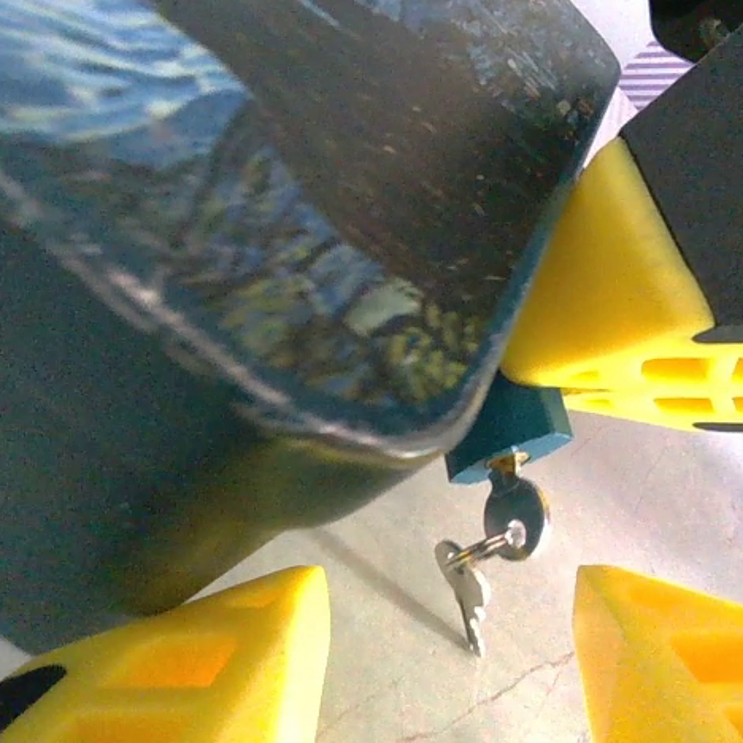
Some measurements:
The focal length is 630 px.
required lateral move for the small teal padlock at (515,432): right
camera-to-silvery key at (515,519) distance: 10 cm
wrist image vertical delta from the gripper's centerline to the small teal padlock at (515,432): up by 2 cm
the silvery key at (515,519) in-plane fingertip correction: right by 1 cm, then up by 0 cm
